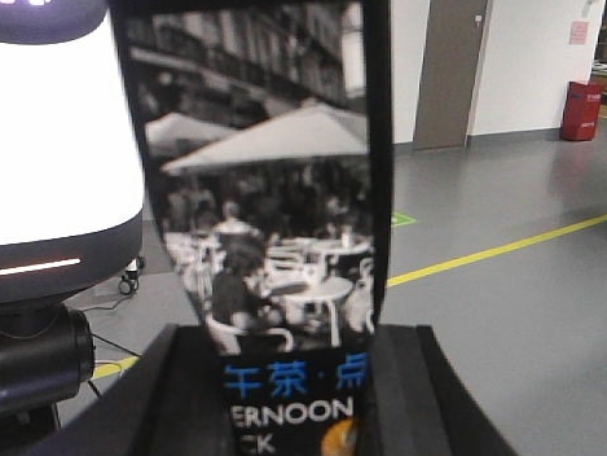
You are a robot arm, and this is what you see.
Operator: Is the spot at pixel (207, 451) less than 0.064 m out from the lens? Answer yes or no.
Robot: no
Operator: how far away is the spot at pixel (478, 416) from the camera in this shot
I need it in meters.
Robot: 0.089 m
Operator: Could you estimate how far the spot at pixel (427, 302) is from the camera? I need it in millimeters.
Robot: 2516 mm
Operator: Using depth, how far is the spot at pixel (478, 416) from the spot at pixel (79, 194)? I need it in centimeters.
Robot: 59.3 cm
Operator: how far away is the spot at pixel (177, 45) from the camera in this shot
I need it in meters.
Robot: 0.070 m
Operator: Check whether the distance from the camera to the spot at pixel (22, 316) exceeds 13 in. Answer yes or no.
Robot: yes
